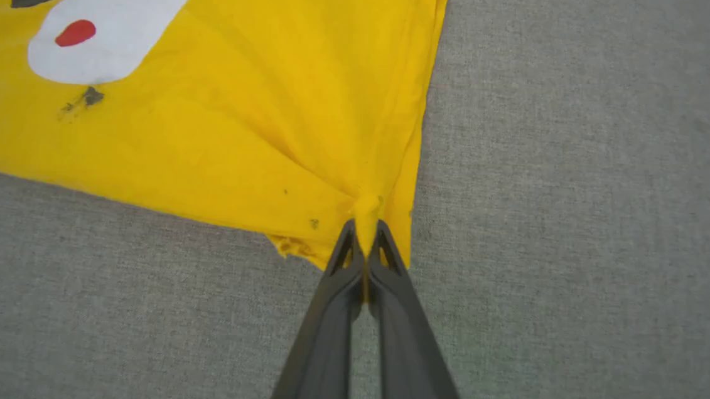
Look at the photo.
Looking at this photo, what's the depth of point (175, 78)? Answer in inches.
The depth is 5.9 inches.
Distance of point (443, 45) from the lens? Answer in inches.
Maybe 6.7 inches.
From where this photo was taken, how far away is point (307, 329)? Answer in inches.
Around 2.5 inches.
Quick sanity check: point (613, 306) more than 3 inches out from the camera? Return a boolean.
true
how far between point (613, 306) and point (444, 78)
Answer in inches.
They're about 5.4 inches apart.
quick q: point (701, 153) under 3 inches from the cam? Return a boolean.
false
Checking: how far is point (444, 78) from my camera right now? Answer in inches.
About 6.4 inches.
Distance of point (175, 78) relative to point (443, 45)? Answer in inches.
It's about 5.6 inches.
